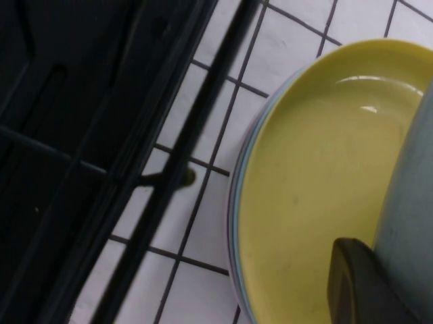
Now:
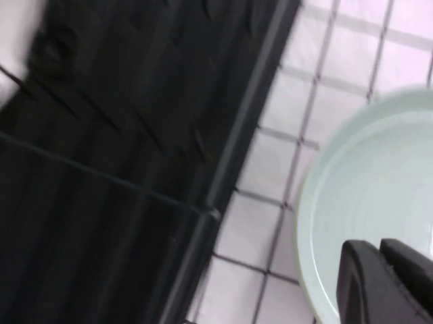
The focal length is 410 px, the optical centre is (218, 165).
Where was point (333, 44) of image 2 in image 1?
out of view
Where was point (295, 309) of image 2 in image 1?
[212, 305]
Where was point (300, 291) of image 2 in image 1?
[221, 281]
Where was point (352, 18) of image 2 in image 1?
out of view
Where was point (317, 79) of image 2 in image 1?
out of view
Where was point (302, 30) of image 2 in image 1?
out of view
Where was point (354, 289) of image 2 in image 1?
on the gripper
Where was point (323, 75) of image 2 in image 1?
out of view
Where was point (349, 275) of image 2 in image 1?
on the gripper
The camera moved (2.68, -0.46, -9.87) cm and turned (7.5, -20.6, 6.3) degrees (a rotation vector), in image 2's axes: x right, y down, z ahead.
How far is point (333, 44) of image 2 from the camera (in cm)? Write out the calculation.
Match in image 1: out of view, so can't triangulate
Estimated depth ~ 33.4 cm
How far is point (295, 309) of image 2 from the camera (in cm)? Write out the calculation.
Match in image 1: (212, 305)
Lens distortion: small
Corrected for the turn = (212, 305) rotated by (-7.5, 20.6, -6.3) degrees = (391, 372)
Shift in x = 391 - 295 = 96 px
Pixels from centre = 391 - 218 = 173 px
Depth = (focal length * move right - pixels from centre * move ahead) / shift = (410 * 2.68 - 173 * (-9.87)) / 96 = (1098.8 - (-1707.51)) / 96 = 2806.31 / 96 = 29.2 cm
